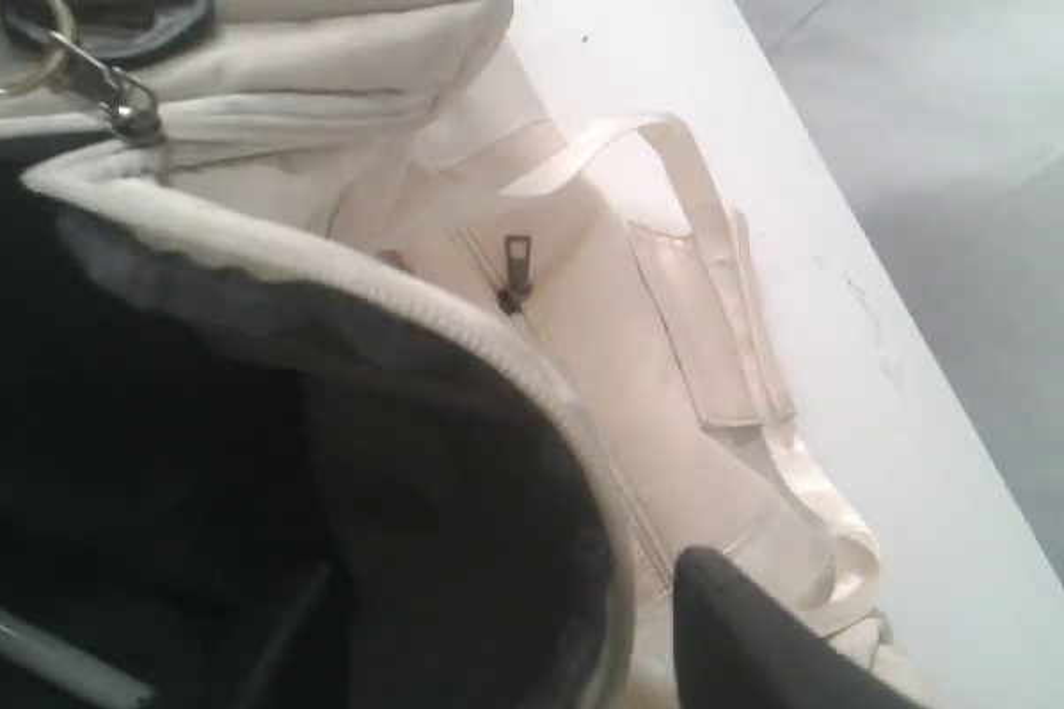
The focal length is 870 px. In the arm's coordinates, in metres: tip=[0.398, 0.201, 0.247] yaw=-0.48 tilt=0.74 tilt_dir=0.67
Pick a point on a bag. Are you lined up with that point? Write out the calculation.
Bag: at (315, 519)
Spot straight below the gripper: (271, 653)
Gap right in the picture: about 0.009 m
Gap up in the picture: about 0.045 m
Picture right, in the arm's axes = (cos(yaw), sin(yaw)) = (cos(-0.48), sin(-0.48)) = (0.887, -0.462)
Picture up, in the arm's axes = (-sin(yaw), cos(yaw)) = (0.462, 0.887)
Move = gap right * picture right + gap up * picture up = 0.009 * (0.887, -0.462) + 0.045 * (0.462, 0.887) = (0.029, 0.036) m
Goal = tip + move = (0.398, 0.201) + (0.029, 0.036) = (0.427, 0.237) m
Distance to move = sqrt(0.029^2 + 0.036^2) = 0.046 m
Lined up (within 0.02 m)? 0.046 >= 0.02, so no
